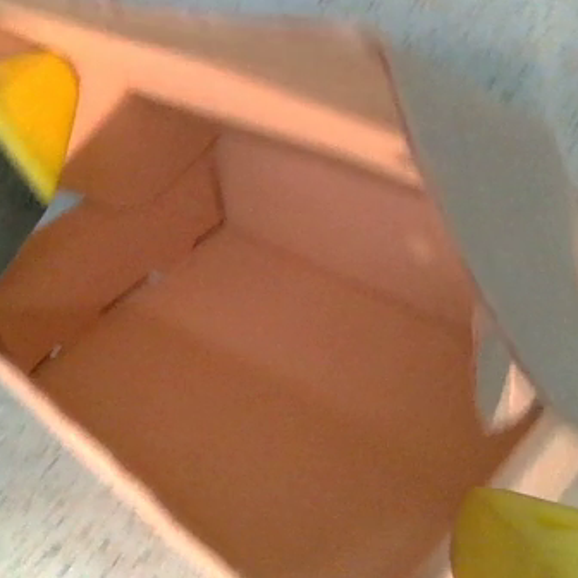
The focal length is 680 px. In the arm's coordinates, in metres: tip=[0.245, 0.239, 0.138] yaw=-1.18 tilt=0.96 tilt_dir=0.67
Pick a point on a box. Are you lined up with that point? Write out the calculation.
Box: pixel (305, 307)
Where the gripper would land if lowered straight down: (353, 557)
Offset right in the image ≈ -0.013 m
Offset up in the image ≈ 0.082 m
Image right, in the arm's axes = (cos(yaw), sin(yaw)) = (cos(-1.18), sin(-1.18)) = (0.381, -0.925)
Image up, in the arm's axes = (-sin(yaw), cos(yaw)) = (0.925, 0.381)
Move = offset right × image right + offset up × image up = -0.013 × (0.381, -0.925) + 0.082 × (0.925, 0.381) = (0.071, 0.043) m
Goal = tip + move = (0.245, 0.239) + (0.071, 0.043) = (0.316, 0.282) m
Length of the move = √(0.071² + 0.043²) = 0.083 m
Lined up (within 0.02 m)? 0.083 ≥ 0.02, so no
